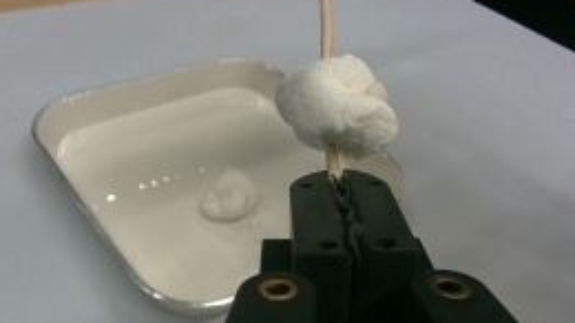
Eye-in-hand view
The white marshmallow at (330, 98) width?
30 mm
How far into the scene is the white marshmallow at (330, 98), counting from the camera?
128 mm
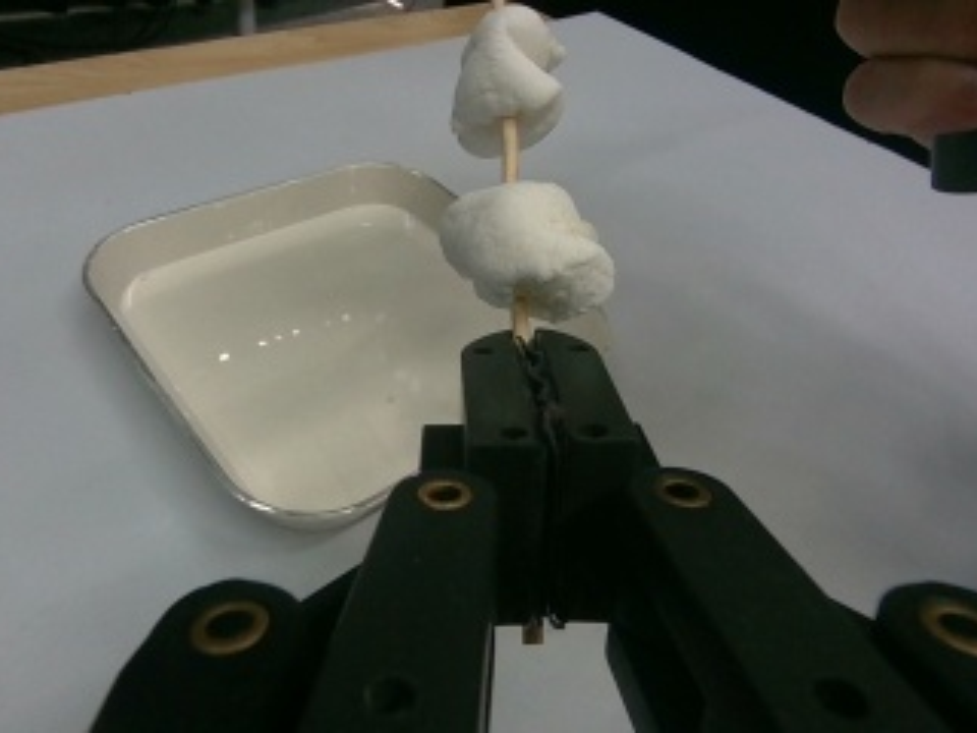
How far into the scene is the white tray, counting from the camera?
257 mm
